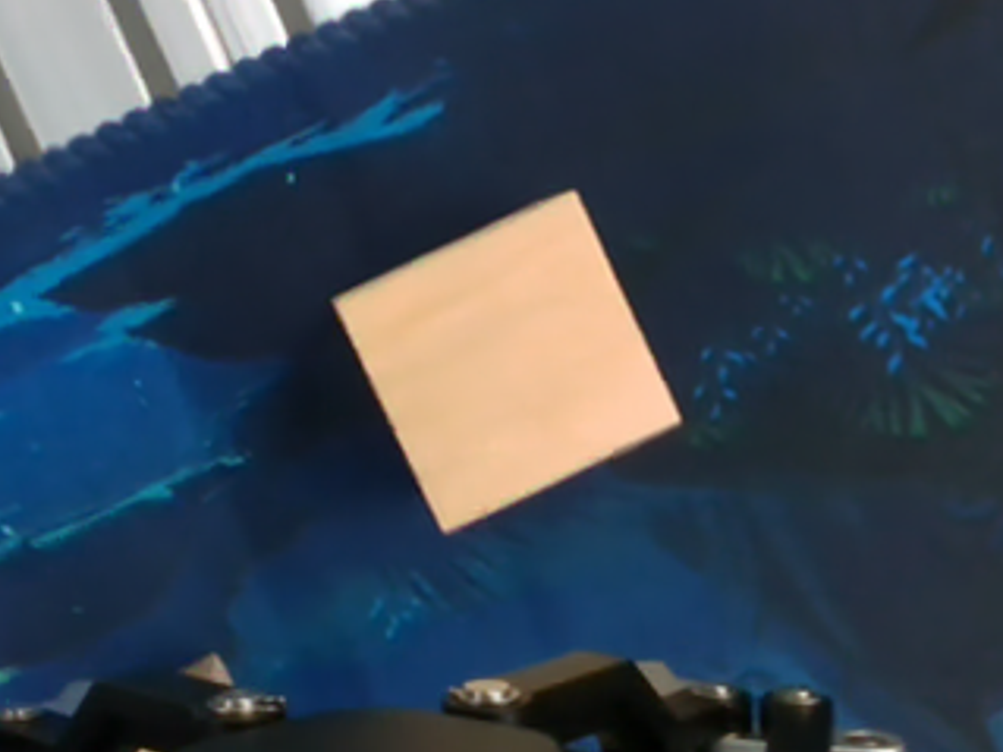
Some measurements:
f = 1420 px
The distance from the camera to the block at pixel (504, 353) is 324 mm.
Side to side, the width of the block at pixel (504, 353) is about 61 mm.
